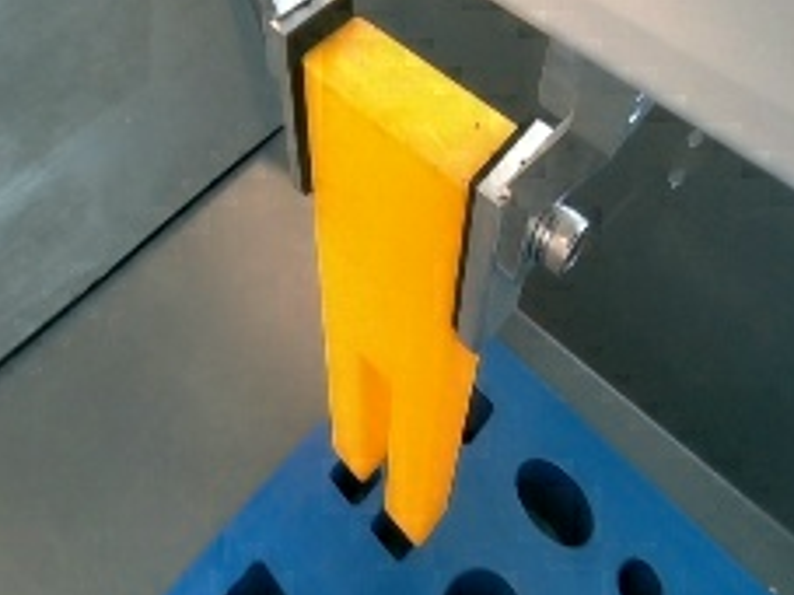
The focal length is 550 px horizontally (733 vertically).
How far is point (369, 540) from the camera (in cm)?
28.8
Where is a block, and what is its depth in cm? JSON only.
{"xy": [397, 306], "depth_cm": 14.8}
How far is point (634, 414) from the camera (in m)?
0.37
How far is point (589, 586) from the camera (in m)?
0.27
